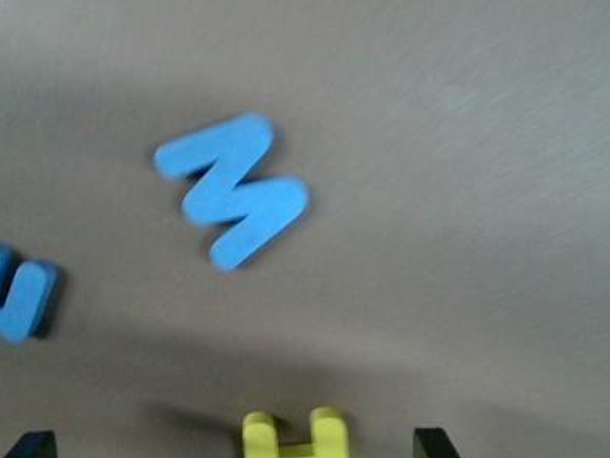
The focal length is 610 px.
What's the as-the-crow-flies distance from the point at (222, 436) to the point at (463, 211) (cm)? 9.8 cm
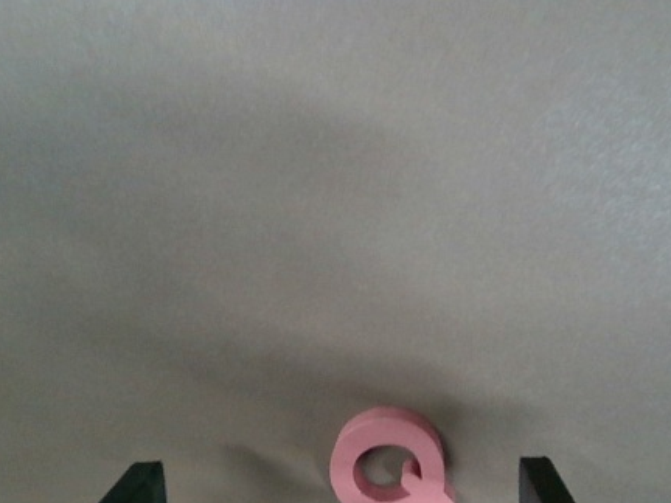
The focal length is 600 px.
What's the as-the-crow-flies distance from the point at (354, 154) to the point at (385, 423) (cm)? 7.4 cm
